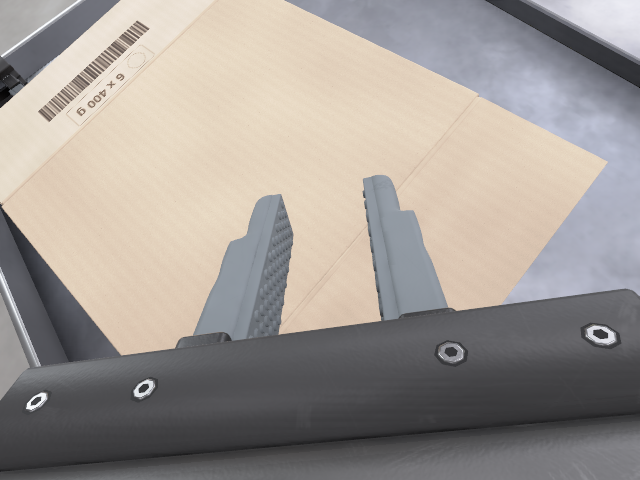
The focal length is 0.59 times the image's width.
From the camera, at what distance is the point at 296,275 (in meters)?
0.220

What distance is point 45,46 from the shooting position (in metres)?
0.575

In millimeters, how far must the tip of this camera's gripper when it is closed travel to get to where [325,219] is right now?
77

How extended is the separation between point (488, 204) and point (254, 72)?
187 millimetres

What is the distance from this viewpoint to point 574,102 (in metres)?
0.402

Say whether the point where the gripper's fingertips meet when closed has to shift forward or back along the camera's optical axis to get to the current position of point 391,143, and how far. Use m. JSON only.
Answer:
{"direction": "forward", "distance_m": 0.086}

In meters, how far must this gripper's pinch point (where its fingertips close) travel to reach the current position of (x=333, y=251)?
0.071

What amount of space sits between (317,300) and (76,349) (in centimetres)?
33.8

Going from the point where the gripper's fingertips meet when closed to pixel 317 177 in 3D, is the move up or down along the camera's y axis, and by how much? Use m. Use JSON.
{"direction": "up", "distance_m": 0.026}

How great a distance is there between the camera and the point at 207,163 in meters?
0.260

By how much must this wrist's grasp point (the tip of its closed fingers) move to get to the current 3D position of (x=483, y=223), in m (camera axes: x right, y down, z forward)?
(0.087, 0.004, 0.059)

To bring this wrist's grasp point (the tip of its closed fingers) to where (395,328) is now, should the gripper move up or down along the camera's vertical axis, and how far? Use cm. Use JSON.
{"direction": "down", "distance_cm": 2.8}

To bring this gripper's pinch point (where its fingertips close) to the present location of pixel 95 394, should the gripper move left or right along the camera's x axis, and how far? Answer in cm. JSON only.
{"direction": "left", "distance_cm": 4.1}

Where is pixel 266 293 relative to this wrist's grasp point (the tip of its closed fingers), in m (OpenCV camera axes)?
(-0.018, 0.028, -0.044)

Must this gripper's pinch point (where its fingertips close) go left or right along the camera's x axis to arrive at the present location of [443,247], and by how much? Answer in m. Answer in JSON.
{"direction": "right", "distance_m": 0.065}

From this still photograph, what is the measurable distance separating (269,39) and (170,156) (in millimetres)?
116

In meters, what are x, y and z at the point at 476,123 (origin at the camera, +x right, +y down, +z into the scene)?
(0.094, -0.070, 0.232)

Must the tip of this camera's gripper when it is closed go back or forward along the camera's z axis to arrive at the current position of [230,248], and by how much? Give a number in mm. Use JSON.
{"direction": "back", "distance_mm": 31}

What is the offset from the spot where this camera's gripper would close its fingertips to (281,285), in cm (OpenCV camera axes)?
(-1.5, 2.8, -2.8)

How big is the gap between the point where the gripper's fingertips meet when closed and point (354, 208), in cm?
7.8
